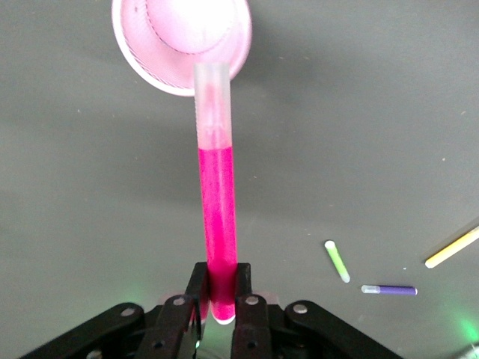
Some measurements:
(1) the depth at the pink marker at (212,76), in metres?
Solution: Around 0.112 m.
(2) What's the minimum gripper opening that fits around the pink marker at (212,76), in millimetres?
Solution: About 15 mm, judging by the image.
